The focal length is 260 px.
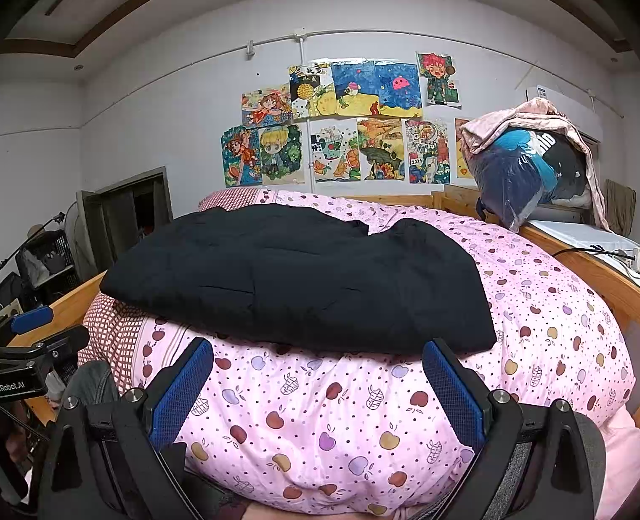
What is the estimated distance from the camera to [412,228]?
408mm

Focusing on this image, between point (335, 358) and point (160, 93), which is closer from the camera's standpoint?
point (335, 358)

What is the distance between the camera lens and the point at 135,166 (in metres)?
1.514

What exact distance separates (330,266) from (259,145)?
52.86 inches

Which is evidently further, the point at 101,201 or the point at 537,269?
the point at 101,201

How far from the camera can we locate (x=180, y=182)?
4.983 feet

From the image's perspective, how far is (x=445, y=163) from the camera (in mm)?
1299

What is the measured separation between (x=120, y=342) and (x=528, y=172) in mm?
975

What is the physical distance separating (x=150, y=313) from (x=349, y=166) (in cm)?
128.1

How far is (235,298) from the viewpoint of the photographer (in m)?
0.266

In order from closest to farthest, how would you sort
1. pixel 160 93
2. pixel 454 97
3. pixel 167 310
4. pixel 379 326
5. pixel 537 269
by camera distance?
pixel 379 326
pixel 167 310
pixel 537 269
pixel 454 97
pixel 160 93

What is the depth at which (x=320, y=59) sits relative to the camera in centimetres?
117.1

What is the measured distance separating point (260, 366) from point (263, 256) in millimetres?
124

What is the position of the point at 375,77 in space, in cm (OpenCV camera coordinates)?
(31.0, -102.0, 117.5)

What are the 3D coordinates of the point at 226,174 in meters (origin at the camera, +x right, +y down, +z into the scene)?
(-0.569, -0.524, 1.466)

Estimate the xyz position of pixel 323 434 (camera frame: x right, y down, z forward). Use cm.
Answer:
(0.4, 15.9, 20.0)

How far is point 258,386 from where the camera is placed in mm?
249

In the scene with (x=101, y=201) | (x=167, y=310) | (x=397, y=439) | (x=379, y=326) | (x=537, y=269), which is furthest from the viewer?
(x=101, y=201)

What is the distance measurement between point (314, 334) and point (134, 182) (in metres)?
2.028

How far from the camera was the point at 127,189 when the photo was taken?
1.604m

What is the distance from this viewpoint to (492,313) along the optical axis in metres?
0.296

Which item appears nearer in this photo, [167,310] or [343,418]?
[343,418]

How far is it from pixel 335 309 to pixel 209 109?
162.9 cm
